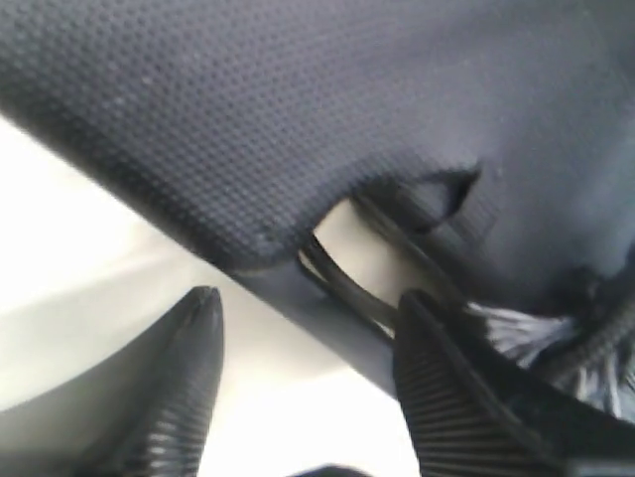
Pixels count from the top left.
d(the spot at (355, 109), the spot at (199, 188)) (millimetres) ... 32
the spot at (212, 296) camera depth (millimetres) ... 109
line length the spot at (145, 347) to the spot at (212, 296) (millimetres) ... 25
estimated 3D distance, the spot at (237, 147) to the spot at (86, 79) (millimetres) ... 24
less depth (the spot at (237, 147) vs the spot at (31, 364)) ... spot at (237, 147)
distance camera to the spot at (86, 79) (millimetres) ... 73
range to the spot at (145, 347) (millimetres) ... 85
